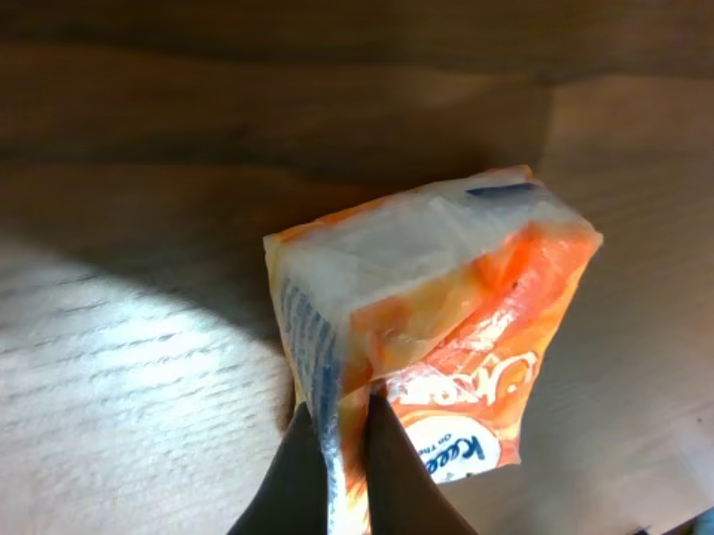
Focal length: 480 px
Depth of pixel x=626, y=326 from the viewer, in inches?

6.5

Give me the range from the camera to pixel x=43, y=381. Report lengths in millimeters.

81

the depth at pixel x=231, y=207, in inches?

3.0

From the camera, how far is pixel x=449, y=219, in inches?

3.2

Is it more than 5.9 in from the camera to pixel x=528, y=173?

no

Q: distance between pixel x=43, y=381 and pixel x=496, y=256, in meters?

0.079

